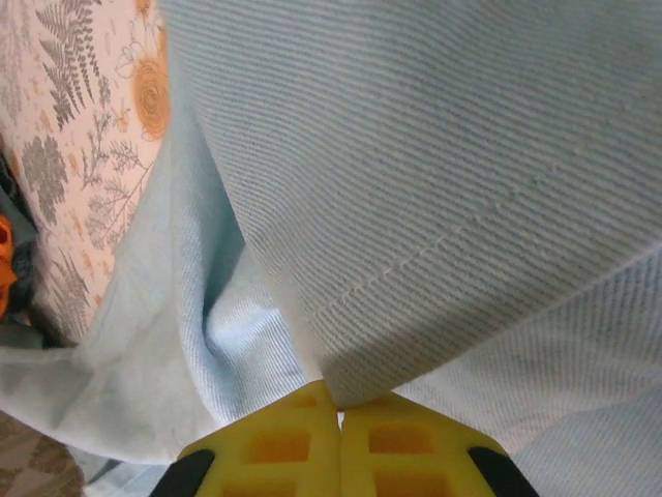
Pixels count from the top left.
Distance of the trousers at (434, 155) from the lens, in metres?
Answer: 0.077 metres
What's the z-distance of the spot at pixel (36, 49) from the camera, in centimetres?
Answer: 33.0 centimetres
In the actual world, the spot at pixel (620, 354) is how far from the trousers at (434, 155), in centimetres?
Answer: 7.7 centimetres
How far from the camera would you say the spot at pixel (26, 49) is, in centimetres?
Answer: 34.3 centimetres
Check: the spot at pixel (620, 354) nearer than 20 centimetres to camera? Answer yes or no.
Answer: Yes
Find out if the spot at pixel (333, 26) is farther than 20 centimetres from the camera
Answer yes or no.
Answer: No
